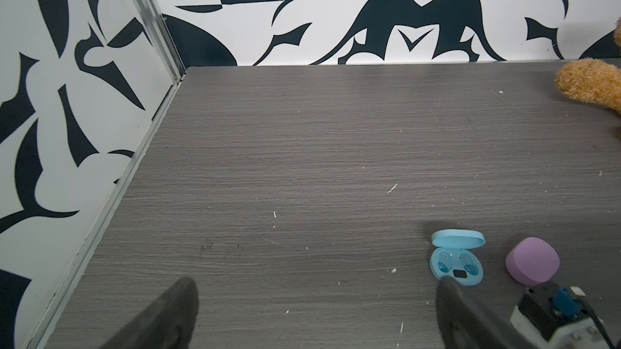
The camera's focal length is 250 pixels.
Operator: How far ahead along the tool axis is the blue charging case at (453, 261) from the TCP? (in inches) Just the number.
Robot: 6.0
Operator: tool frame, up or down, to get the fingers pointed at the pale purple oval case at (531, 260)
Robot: down
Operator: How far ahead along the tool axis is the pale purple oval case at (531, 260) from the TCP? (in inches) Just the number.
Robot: 5.8
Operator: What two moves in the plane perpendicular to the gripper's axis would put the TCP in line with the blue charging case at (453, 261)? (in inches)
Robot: right 6.9 / down 6.3
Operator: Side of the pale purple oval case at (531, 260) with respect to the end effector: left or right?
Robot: right
